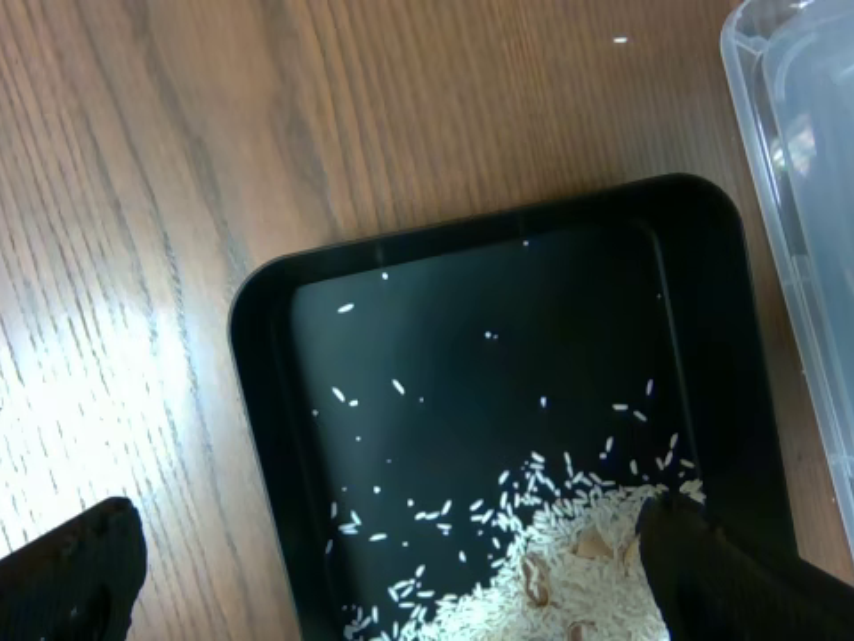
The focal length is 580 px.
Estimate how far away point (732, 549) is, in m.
0.07
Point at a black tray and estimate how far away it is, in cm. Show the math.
Position in the image: (280, 358)
Edges: (256, 451), (760, 358)
Size in the image = √((760 − 256)² + (451 − 358)²) = 513 px
True size ≈ 19.1 cm
Distance from the camera = focal length × true size / size in the image = 580 × 19.1 / 513 = 21.6 cm
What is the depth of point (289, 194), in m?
0.23
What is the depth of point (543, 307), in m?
0.24
